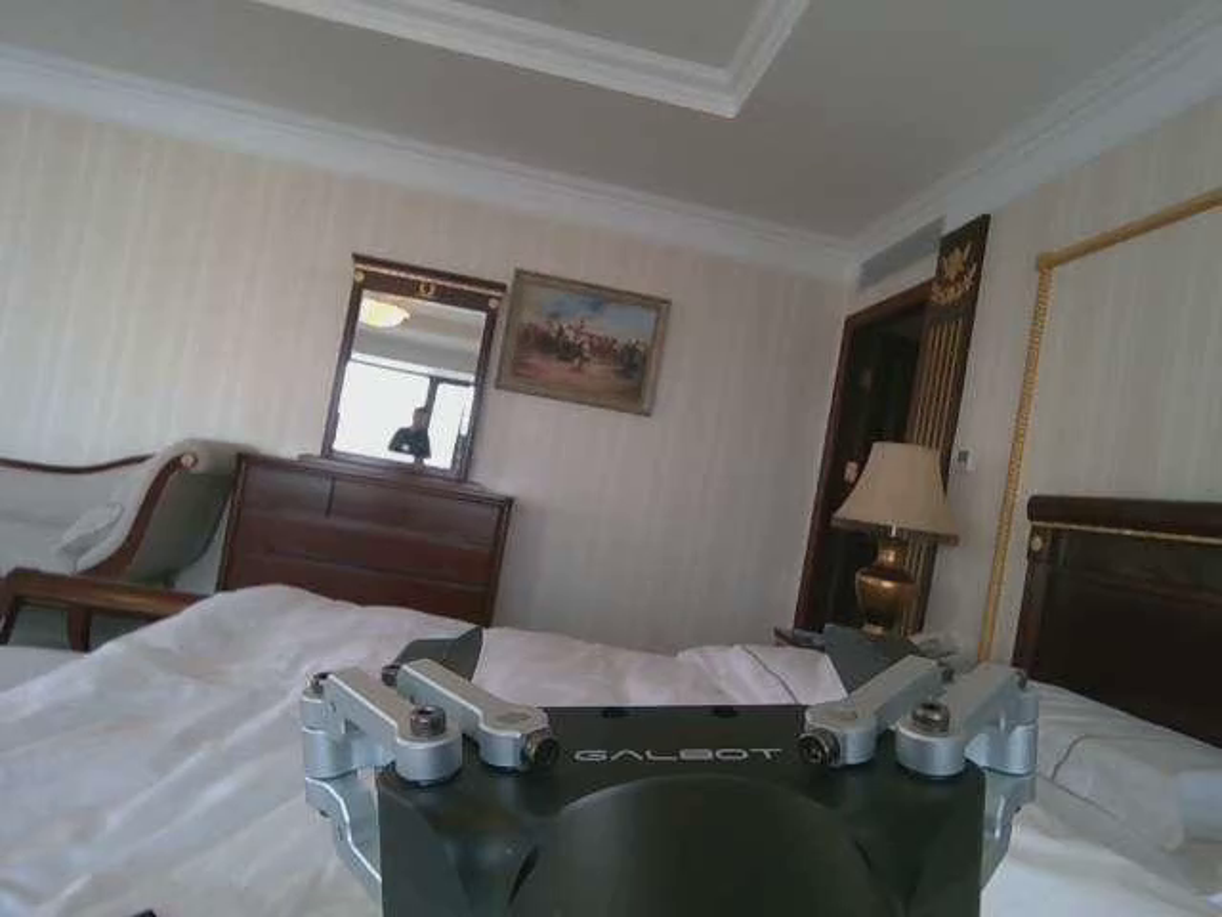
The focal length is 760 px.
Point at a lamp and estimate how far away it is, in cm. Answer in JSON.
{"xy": [898, 501], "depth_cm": 254.2}
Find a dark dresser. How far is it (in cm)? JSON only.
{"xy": [340, 530], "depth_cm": 314.0}
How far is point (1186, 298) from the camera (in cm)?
188.7
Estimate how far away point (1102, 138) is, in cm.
228.5
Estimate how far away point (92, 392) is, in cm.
340.3
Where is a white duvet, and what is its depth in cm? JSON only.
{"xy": [149, 755], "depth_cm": 81.8}
